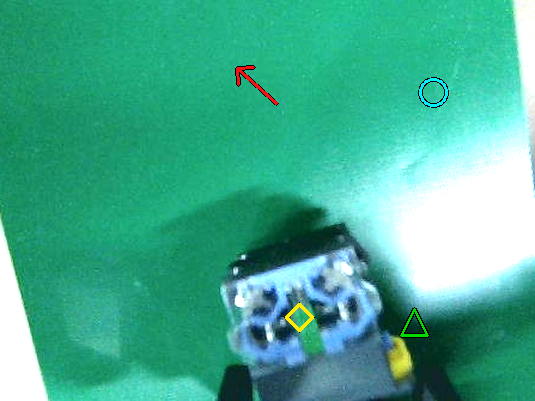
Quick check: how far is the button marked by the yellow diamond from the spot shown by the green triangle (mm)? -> roughly 49 mm
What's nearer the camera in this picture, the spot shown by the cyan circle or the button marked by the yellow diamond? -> the button marked by the yellow diamond
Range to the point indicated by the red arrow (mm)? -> roughly 149 mm
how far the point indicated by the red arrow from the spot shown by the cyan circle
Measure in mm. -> roughly 55 mm
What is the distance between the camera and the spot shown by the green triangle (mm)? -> roughly 163 mm
